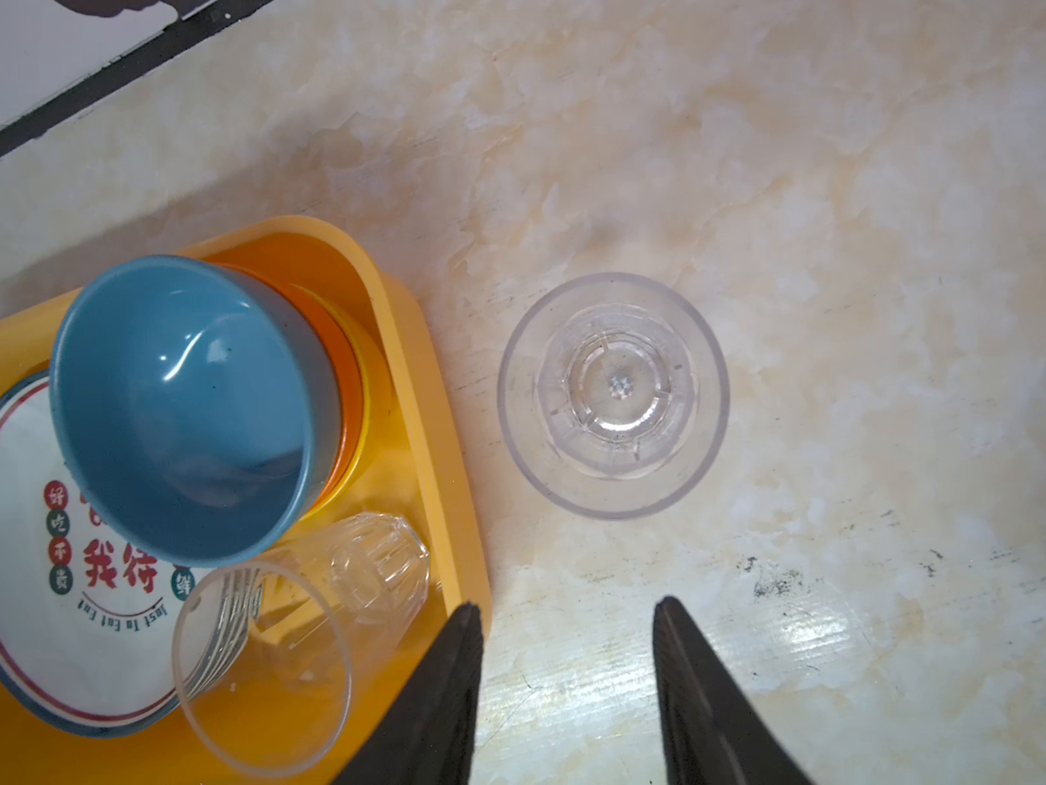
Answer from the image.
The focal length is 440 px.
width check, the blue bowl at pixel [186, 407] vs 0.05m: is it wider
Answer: yes
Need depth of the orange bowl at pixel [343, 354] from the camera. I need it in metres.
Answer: It's 0.194m away.
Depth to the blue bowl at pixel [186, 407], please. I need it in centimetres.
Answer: Roughly 20.8cm.
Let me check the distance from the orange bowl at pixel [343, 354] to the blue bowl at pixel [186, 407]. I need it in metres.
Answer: My estimate is 0.086m.
